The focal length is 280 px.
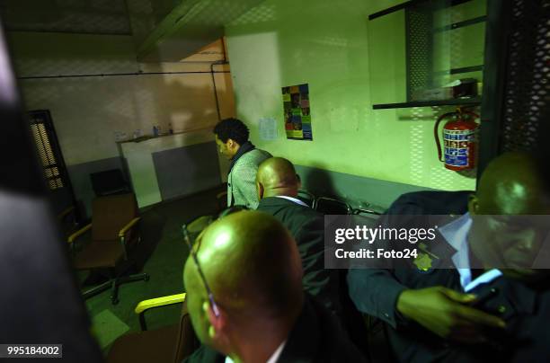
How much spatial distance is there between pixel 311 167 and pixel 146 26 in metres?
3.64

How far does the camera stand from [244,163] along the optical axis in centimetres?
225

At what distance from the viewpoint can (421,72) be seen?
5.35ft

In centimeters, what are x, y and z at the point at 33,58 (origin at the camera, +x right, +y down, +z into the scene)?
(-353, -180, 411)

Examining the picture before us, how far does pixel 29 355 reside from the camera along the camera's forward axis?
297mm

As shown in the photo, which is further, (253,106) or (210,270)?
(253,106)

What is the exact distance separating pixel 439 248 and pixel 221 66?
581cm

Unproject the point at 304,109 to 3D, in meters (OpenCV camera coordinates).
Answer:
(0.27, -0.67, 2.60)

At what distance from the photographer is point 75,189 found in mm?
4582

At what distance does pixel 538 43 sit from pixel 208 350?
1391 millimetres

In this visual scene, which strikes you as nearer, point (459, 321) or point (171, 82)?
point (459, 321)

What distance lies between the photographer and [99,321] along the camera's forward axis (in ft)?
7.93

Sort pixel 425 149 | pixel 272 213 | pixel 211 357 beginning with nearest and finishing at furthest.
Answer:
pixel 211 357
pixel 272 213
pixel 425 149

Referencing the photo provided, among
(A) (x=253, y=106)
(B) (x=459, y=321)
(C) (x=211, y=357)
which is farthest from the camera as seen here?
(A) (x=253, y=106)

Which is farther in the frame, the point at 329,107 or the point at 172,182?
the point at 172,182

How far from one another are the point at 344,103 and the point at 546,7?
1.43 meters

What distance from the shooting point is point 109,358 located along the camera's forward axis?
1512 millimetres

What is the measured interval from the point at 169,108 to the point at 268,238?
17.5 feet

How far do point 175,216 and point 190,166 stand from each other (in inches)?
47.6

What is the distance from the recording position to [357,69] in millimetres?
2037

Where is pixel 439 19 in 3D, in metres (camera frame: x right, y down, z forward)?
(0.88, -0.87, 1.51)

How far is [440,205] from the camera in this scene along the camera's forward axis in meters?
1.06

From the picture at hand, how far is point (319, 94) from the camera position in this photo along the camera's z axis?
2.41 meters
